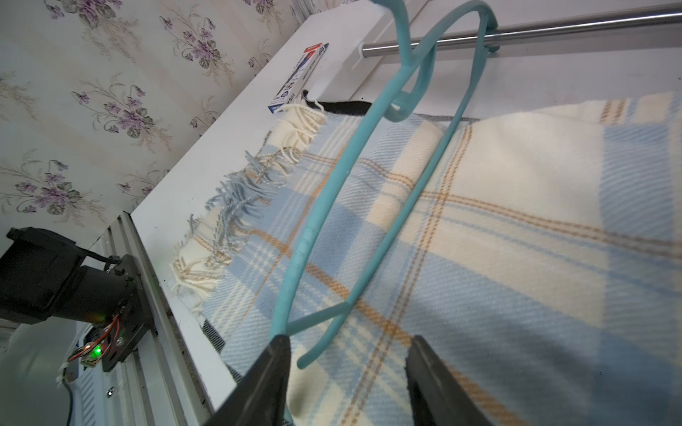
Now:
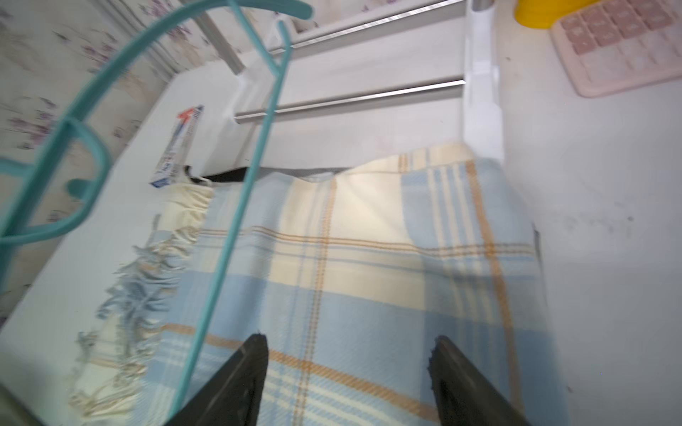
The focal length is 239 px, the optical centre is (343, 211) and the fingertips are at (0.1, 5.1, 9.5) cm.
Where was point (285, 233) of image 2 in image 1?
[399, 174]
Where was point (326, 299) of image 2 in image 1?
[431, 262]
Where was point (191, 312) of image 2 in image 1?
[280, 226]
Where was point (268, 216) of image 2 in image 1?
[383, 152]
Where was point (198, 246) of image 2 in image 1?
[299, 167]
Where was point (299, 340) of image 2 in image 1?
[388, 297]
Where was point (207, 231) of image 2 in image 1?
[311, 155]
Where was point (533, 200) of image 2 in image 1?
out of view
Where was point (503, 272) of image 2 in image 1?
out of view
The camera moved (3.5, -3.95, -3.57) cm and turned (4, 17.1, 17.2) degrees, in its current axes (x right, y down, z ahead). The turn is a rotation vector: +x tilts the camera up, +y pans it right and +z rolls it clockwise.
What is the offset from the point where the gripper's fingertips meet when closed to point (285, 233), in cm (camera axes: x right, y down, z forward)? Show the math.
Match in image 1: (399, 174)
Lens distortion: small, but non-square pixels can throw off triangulation
Estimated depth ~ 25.0 cm
Right of the camera ~ -6.0 cm
Down from the camera ~ 2.1 cm
From the fingertips = (right, down, depth) - fingertips = (-6.0, 2.1, 25.0) - (0.1, 5.1, 9.5) = (-6.1, -3.0, 15.5) cm
Between the fingers? no
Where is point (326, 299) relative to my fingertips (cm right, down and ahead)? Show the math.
Match in image 1: (431, 262)
Lens distortion: small
Corrected for the turn = (431, 262) rotated by (-4, -17.1, -17.2) degrees = (370, 259)
Parallax in x = 370 - 326 = 44 px
Pixels from centre = 370 - 343 = 27 px
Depth = (focal length * move right - pixels from centre * move ahead) / parallax = (239 * 3.5 - 27 * (-3.57)) / 44 = (836.5 - (-96.39)) / 44 = 932.89 / 44 = 21.2 cm
Right of the camera ~ -1.5 cm
Down from the camera ~ 7.3 cm
From the fingertips = (right, down, depth) - fingertips = (-1.5, 7.3, 21.2) - (0.1, 5.1, 9.5) = (-1.6, 2.2, 11.7) cm
Between the fingers? no
